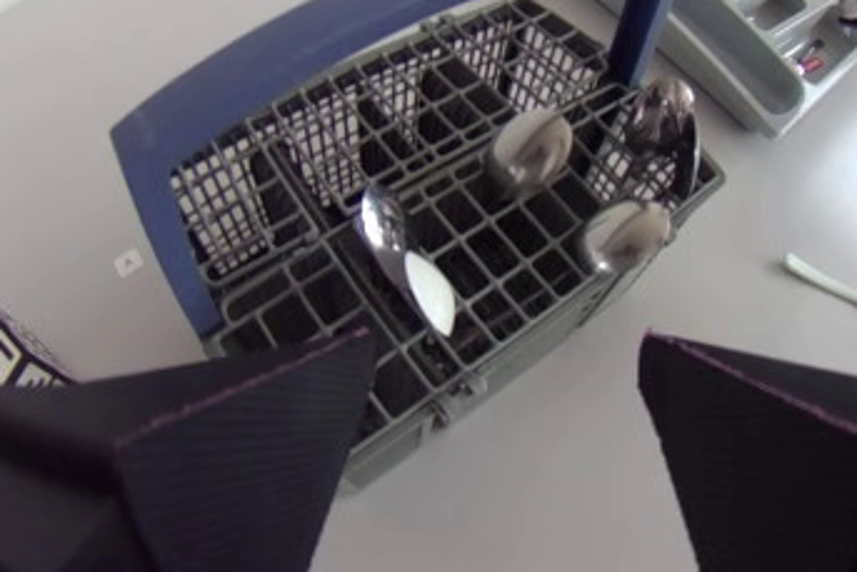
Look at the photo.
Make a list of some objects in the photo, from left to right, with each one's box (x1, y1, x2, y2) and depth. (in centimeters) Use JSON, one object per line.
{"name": "metal spoon", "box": [485, 107, 575, 200], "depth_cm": 21.3}
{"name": "metal spoon", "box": [577, 197, 672, 275], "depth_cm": 20.7}
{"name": "metal spoon", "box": [622, 77, 700, 200], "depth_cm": 22.9}

